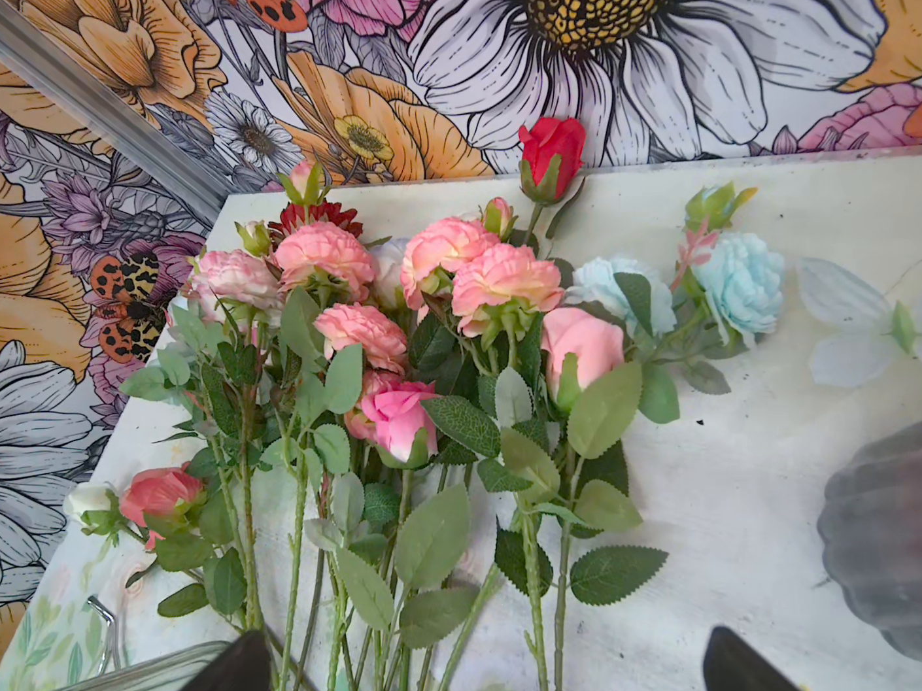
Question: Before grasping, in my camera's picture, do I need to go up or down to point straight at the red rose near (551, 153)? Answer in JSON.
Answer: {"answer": "up"}

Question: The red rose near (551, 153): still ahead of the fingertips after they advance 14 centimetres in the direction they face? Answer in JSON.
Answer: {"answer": true}

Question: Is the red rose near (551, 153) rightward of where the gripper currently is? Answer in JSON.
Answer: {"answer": true}

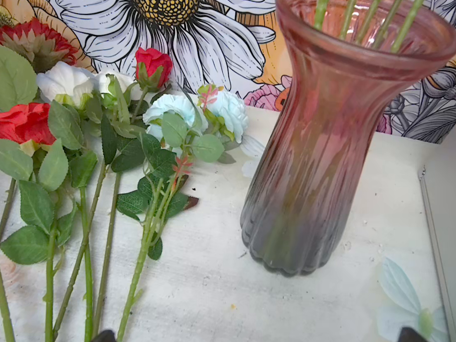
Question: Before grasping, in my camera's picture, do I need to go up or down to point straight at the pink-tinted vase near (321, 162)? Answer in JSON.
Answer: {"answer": "up"}

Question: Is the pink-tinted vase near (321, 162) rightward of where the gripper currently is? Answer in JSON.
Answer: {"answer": true}

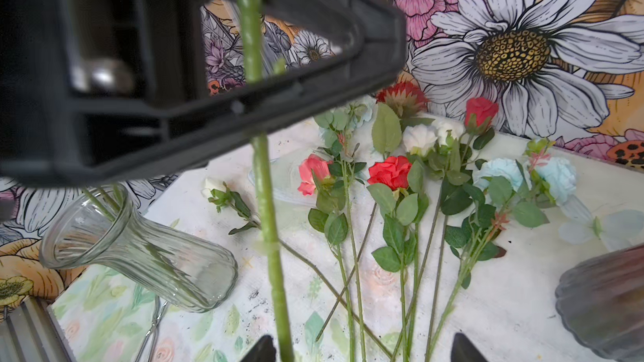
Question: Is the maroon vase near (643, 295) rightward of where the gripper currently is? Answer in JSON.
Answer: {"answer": true}

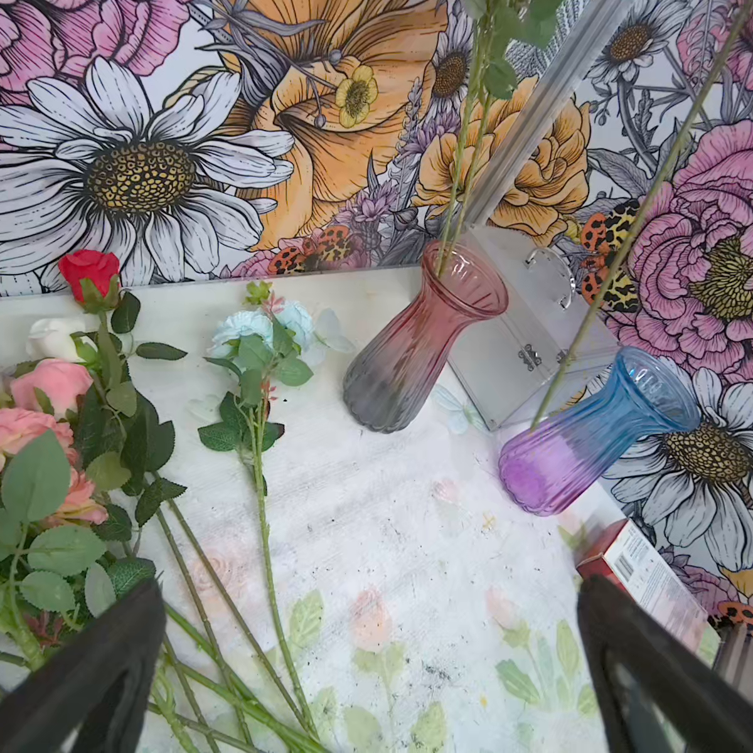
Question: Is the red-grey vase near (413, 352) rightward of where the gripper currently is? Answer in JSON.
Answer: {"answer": true}

